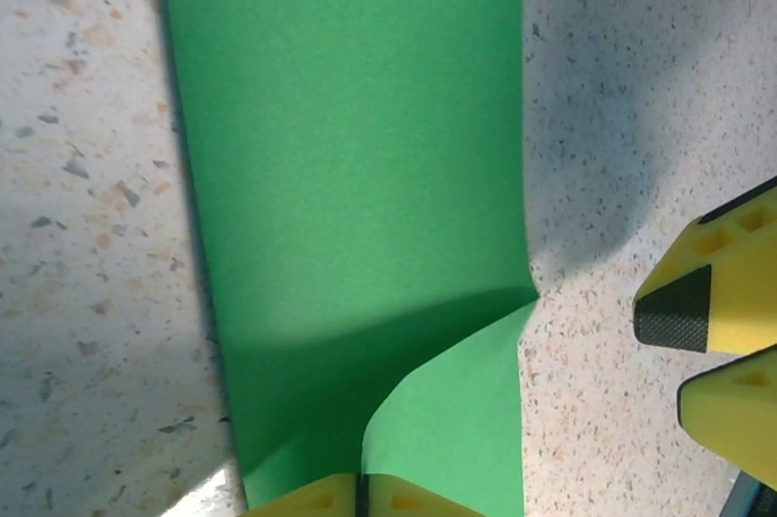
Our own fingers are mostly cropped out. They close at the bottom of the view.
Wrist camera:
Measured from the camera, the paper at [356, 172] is 11.7 cm away.
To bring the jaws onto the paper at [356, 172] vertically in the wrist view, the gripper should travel 4.9 cm up.
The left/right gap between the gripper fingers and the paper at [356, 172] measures 0.2 cm left.
